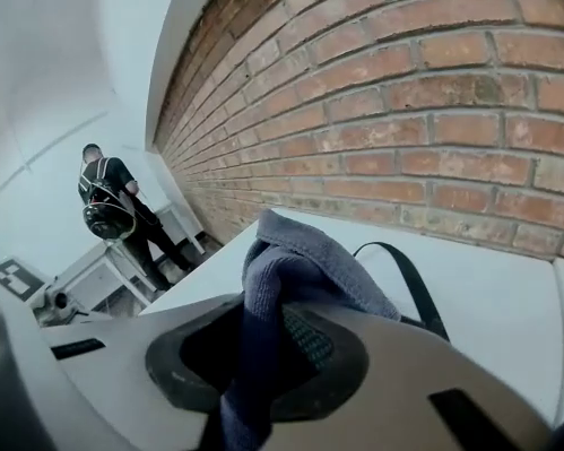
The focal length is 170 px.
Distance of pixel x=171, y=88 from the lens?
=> 62.9 centimetres
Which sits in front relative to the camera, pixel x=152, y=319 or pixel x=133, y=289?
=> Pixel x=152, y=319
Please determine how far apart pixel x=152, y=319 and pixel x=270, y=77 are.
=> 48.3 centimetres
